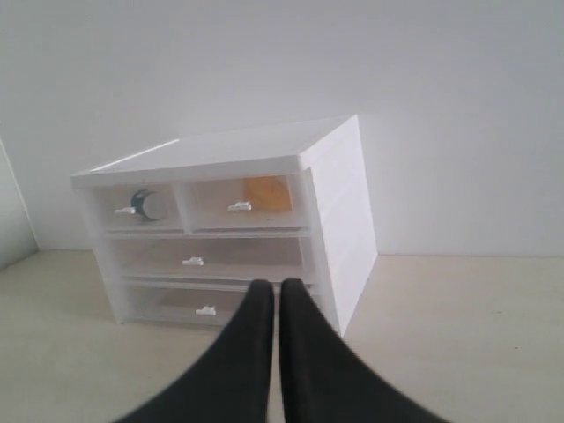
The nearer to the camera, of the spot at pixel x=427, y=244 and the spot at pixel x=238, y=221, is the spot at pixel x=238, y=221.
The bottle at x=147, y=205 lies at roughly 58 cm from the camera.
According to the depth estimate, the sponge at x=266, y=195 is 50 cm from the camera.
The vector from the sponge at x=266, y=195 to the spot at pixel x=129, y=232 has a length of 22 cm.
